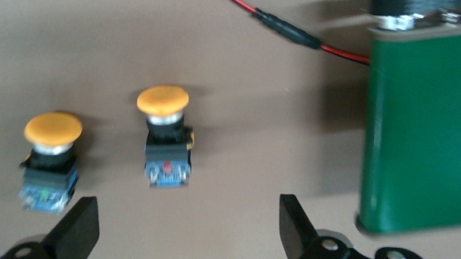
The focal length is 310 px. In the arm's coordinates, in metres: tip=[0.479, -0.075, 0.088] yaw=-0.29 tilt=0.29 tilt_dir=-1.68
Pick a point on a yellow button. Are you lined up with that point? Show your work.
Yellow button: pixel (55, 129)
Going straight down, the gripper lands at: (190, 114)
Offset right in the image ≈ -0.103 m
Offset up in the image ≈ 0.004 m
Image right, in the arm's axes = (cos(yaw), sin(yaw)) = (cos(-0.29), sin(-0.29)) = (0.958, -0.286)
Image up, in the arm's axes = (-sin(yaw), cos(yaw)) = (0.286, 0.958)
Move = offset right * image right + offset up * image up = -0.103 * (0.958, -0.286) + 0.004 * (0.286, 0.958) = (-0.098, 0.033) m
Goal = tip + move = (0.479, -0.075) + (-0.098, 0.033) = (0.381, -0.042) m
Distance to move = sqrt((-0.098)^2 + 0.033^2) = 0.103 m
Lined up (within 0.02 m)? 0.103 >= 0.02, so no
